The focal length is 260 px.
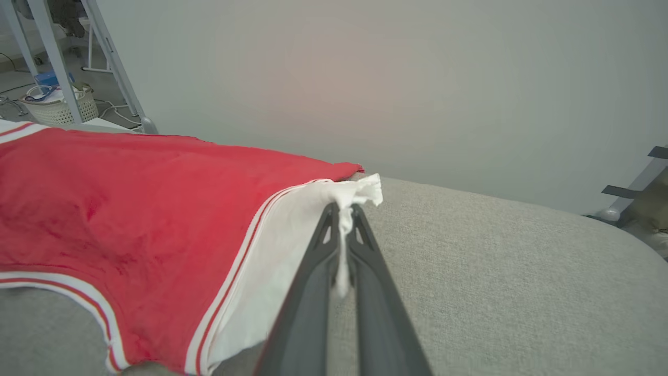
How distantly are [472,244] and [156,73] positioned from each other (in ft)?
2.54

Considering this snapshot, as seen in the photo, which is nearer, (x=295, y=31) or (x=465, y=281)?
(x=465, y=281)

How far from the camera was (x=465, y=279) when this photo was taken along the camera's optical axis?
0.23m

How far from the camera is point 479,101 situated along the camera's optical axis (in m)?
0.45

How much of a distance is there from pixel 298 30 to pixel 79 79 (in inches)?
91.06

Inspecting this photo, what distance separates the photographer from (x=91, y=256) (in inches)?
8.18

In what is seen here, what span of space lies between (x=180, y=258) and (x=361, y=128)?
0.44 meters

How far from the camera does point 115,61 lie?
64.3cm

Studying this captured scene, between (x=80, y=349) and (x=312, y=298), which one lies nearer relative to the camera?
(x=312, y=298)

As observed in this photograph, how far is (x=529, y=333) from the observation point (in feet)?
0.63

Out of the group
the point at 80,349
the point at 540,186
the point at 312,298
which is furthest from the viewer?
the point at 540,186

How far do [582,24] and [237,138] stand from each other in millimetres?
704

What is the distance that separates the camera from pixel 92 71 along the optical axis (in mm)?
1976

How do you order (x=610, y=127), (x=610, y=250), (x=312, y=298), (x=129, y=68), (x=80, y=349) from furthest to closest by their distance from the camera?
1. (x=129, y=68)
2. (x=610, y=127)
3. (x=610, y=250)
4. (x=80, y=349)
5. (x=312, y=298)

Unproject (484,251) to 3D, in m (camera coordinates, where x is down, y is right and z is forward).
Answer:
(0.065, 0.152, 0.255)

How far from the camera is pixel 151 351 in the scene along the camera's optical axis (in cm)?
16.5

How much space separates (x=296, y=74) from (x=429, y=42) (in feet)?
0.84

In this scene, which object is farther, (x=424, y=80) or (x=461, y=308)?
(x=424, y=80)

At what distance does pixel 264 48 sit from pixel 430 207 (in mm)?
443

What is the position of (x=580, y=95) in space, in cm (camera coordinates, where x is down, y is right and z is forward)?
(-15.0, 40.2, 39.7)

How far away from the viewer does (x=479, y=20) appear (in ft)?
1.24

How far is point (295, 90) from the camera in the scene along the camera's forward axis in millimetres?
545

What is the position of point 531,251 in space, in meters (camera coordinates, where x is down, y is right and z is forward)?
(0.067, 0.205, 0.258)
